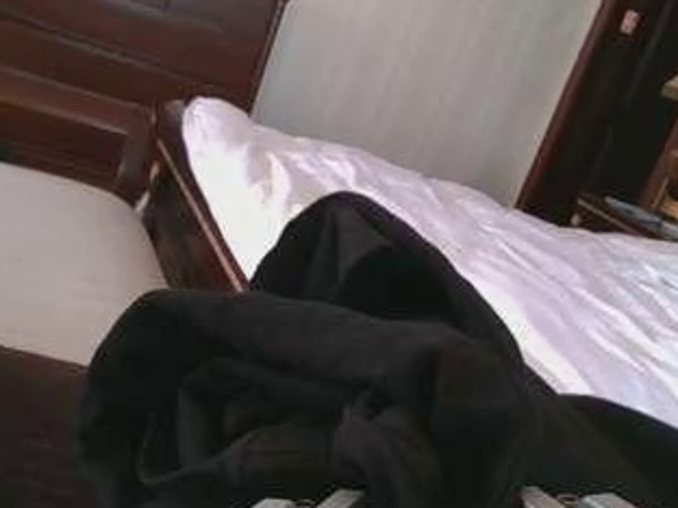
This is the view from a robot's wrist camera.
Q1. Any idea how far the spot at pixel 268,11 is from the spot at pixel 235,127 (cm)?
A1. 174.4

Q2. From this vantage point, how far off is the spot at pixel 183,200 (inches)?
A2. 59.2

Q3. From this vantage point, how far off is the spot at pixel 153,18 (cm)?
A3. 297.0

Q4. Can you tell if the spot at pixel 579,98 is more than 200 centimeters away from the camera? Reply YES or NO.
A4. YES.

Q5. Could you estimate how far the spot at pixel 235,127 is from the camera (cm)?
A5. 147.0

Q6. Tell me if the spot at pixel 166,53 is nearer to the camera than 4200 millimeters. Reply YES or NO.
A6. YES.

